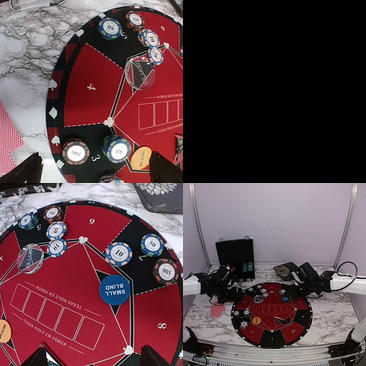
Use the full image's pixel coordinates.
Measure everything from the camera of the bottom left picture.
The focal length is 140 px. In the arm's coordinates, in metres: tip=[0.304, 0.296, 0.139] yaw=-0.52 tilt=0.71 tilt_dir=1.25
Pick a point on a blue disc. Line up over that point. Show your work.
Blue disc: pixel (114, 289)
Going straight down, the gripper lands at: (107, 334)
Error right in the image: about 0.013 m
Error up in the image: about 0.070 m
Image right, in the arm's axes = (cos(yaw), sin(yaw)) = (cos(-0.52), sin(-0.52)) = (0.868, -0.497)
Image up, in the arm's axes = (-sin(yaw), cos(yaw)) = (0.497, 0.868)
Move = error right * image right + error up * image up = 0.013 * (0.868, -0.497) + 0.070 * (0.497, 0.868) = (0.046, 0.054) m
Goal = tip + move = (0.304, 0.296) + (0.046, 0.054) = (0.350, 0.350) m
Length of the move = sqrt(0.046^2 + 0.054^2) = 0.071 m
Already lined up (within 0.02 m)? 0.071 >= 0.02, so no
